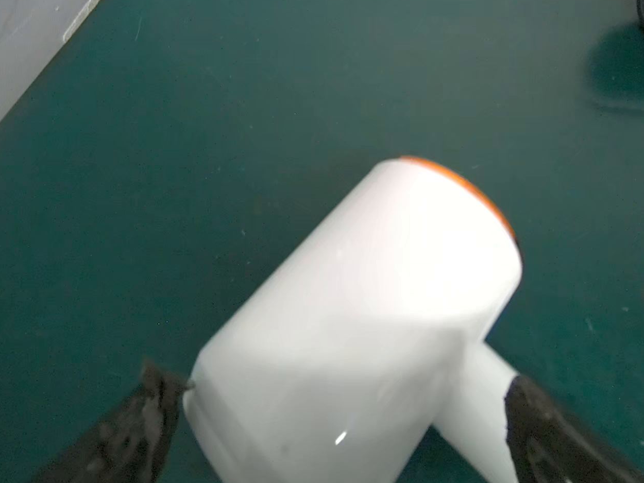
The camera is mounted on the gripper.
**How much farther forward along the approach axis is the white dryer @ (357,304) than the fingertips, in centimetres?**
Close to 1.5 centimetres.

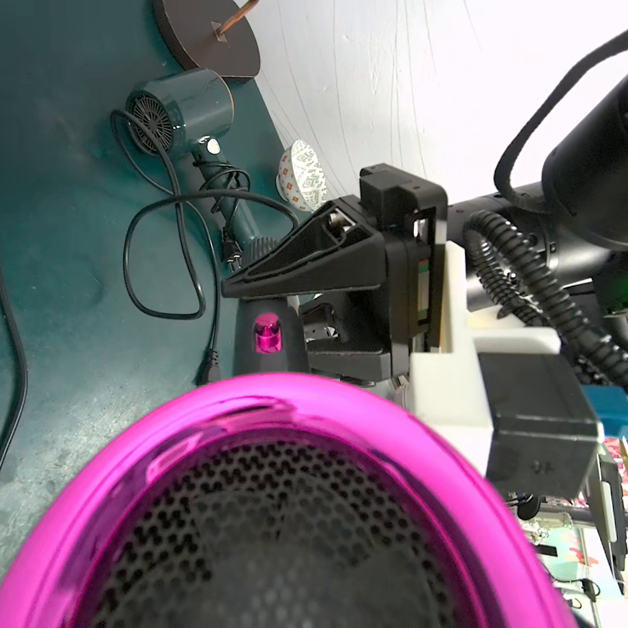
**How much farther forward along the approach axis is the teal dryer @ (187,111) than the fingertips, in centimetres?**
Close to 34.6 centimetres.

